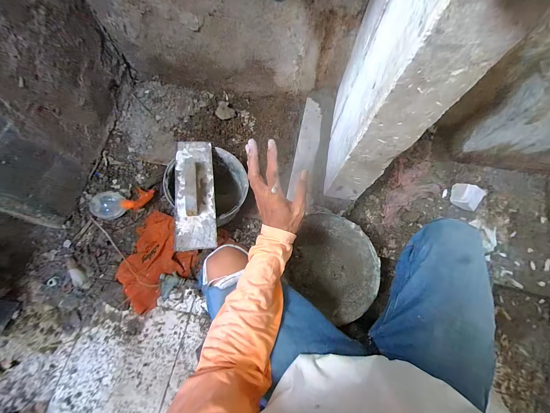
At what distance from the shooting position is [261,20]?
2.193 ft

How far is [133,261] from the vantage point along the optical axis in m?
0.75

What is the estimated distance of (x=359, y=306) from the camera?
583 mm

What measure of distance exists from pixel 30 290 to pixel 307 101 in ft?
3.59

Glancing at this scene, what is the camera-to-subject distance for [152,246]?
73.0 cm

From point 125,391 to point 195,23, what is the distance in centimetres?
110.3

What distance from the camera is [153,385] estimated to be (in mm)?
673

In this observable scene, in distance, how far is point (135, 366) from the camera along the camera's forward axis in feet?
2.23

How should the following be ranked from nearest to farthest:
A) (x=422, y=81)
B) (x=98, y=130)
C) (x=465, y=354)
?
(x=422, y=81), (x=465, y=354), (x=98, y=130)

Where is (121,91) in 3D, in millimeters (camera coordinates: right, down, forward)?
(-600, -448, 924)

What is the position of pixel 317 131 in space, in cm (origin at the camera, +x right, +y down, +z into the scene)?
(14.8, -26.0, 81.8)

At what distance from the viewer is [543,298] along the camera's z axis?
2.465 feet

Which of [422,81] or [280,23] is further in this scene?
[280,23]

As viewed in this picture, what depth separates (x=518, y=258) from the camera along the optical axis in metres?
0.77

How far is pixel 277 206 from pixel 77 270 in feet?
2.43

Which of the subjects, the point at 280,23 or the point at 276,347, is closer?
the point at 276,347

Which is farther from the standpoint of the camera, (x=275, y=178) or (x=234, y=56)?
(x=234, y=56)

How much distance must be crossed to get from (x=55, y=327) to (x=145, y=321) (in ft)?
0.86

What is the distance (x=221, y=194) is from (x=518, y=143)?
3.159ft

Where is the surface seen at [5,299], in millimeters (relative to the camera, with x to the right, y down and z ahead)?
(-833, 287, 730)

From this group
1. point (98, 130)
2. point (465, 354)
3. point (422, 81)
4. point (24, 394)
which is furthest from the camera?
point (98, 130)

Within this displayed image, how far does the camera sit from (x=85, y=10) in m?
0.72

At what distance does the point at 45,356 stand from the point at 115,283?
0.838ft
